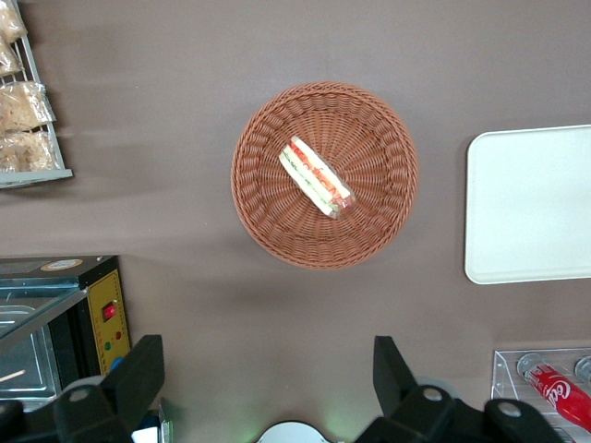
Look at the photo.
Q: Tell me: the sandwich near x=316, y=178 or the round reddish-brown basket near x=262, y=216, which is nearer the camera?
A: the sandwich
Q: Looking at the picture, what's the actual width of the round reddish-brown basket near x=262, y=216 in centimeters? Don't use digits.
A: twenty-nine centimetres
Q: I'd like to know the width of the sandwich near x=316, y=178. [centimeters] Don't use digits.
A: five centimetres
Q: Please tell me the depth of the cream tray near x=532, y=203 as seen from the camera. [centimeters] Don't use digits.
A: sixty-one centimetres
